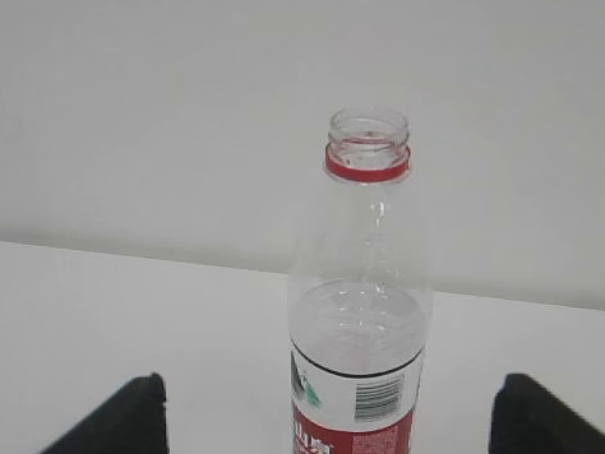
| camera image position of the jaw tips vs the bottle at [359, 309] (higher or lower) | lower |
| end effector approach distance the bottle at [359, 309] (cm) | 12.1 |
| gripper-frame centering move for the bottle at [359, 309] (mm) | 15 to the right, 46 down |
